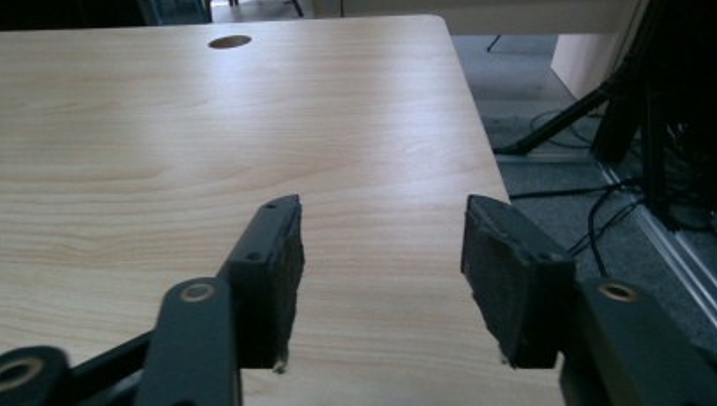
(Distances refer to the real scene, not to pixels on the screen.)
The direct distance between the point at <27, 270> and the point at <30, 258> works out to 0.9 cm.
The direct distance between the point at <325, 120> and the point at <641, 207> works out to 114.4 cm.
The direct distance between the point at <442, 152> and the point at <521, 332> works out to 16.9 cm.
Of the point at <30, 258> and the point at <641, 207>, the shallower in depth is the point at <30, 258>.
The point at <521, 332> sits 7.4 cm from the camera.
